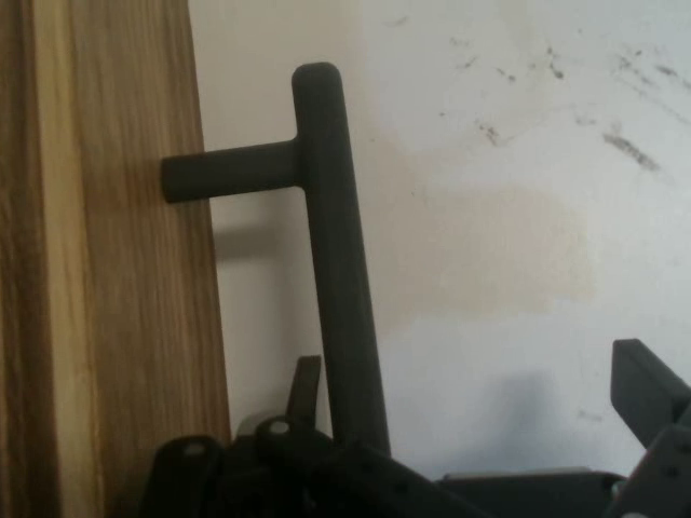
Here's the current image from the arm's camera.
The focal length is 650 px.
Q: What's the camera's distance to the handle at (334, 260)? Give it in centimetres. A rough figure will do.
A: Approximately 18 centimetres
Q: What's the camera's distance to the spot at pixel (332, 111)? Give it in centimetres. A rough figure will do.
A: Approximately 18 centimetres
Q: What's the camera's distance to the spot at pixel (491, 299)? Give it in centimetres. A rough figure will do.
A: Approximately 25 centimetres
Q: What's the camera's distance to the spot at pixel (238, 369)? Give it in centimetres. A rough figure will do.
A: Approximately 25 centimetres
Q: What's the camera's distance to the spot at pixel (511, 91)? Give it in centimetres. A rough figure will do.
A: Approximately 26 centimetres
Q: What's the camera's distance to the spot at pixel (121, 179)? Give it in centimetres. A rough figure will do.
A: Approximately 16 centimetres
